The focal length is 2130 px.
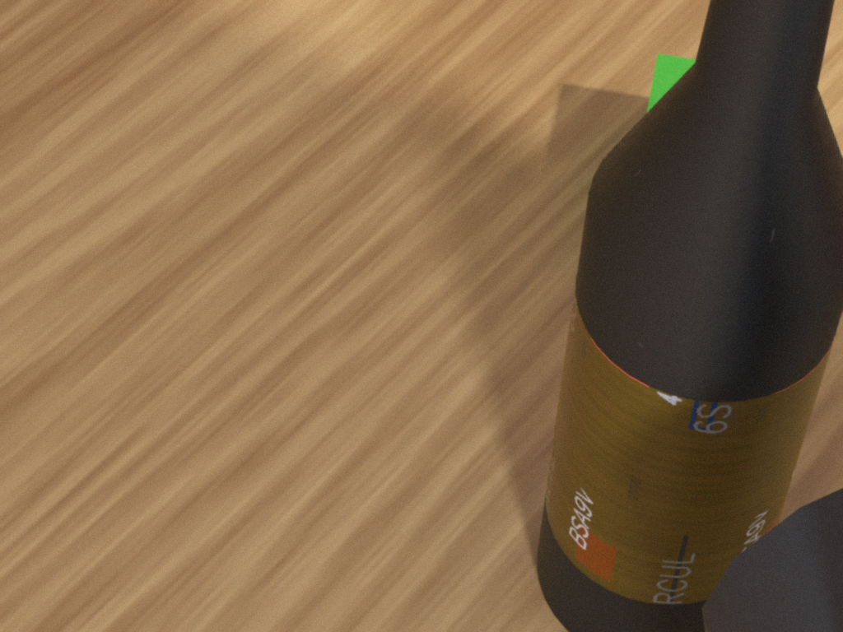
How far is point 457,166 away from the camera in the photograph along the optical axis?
84.5 centimetres

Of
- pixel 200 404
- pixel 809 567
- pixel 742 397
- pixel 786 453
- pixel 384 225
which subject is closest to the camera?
pixel 809 567

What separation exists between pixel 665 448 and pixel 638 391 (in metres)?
0.024

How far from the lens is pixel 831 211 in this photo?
56.1 centimetres

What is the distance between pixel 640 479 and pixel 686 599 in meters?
0.066

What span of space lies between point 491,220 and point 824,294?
0.273 meters

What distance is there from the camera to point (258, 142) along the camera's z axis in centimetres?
84.9

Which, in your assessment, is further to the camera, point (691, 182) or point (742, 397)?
point (742, 397)

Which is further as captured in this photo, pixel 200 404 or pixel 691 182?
pixel 200 404

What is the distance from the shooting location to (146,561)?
72.8 centimetres

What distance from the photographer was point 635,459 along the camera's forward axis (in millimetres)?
622

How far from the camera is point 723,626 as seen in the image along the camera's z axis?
1.758ft

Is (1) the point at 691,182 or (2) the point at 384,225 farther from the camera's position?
(2) the point at 384,225

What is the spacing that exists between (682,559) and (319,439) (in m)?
0.160

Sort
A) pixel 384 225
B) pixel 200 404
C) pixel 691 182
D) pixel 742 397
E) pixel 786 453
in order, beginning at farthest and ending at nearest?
pixel 384 225
pixel 200 404
pixel 786 453
pixel 742 397
pixel 691 182

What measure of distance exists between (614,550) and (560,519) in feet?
0.084

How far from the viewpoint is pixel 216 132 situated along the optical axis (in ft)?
2.795

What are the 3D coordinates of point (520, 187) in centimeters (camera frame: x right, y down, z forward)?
(3.9, -5.1, 83.9)

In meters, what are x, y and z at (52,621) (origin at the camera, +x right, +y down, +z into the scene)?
(-0.123, 0.102, 0.713)

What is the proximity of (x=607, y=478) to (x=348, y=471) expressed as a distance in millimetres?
142

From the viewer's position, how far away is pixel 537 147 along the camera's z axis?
853 millimetres

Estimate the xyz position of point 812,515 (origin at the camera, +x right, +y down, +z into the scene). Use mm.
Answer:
(95, 48, 516)

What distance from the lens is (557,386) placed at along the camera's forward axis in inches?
30.70
